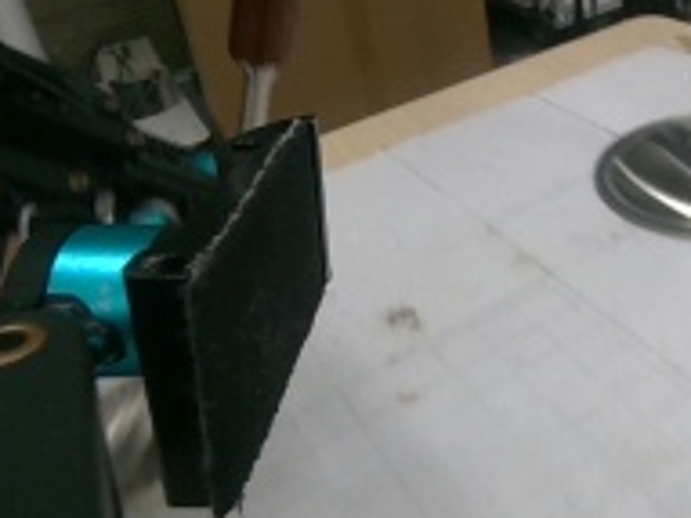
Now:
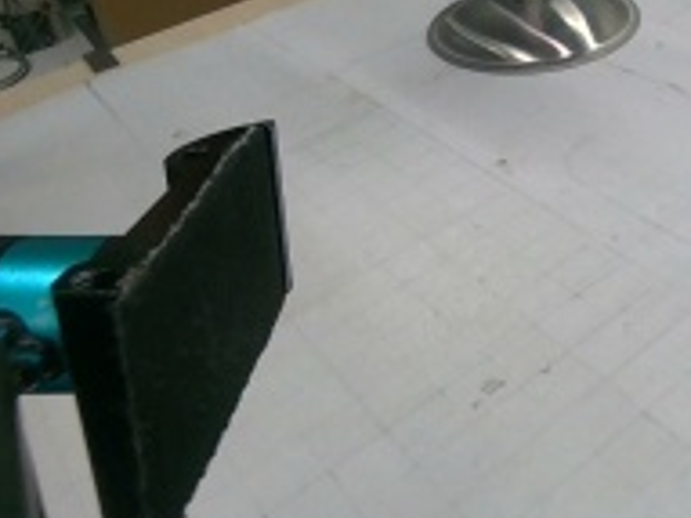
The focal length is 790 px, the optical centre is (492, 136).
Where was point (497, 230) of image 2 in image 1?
out of view
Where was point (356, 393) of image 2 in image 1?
out of view
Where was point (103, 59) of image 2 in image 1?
hidden
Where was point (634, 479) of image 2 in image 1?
out of view
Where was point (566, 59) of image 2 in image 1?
out of view
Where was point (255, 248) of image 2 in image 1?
on the gripper
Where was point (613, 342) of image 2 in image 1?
out of view
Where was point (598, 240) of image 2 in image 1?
out of view
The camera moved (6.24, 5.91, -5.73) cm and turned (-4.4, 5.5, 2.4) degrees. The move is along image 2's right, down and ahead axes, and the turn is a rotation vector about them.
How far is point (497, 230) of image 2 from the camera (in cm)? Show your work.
In image 1: out of view, so can't triangulate
Estimated depth ≈ 36.9 cm
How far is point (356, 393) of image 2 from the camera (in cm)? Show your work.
In image 1: out of view, so can't triangulate
Estimated depth ≈ 29.5 cm
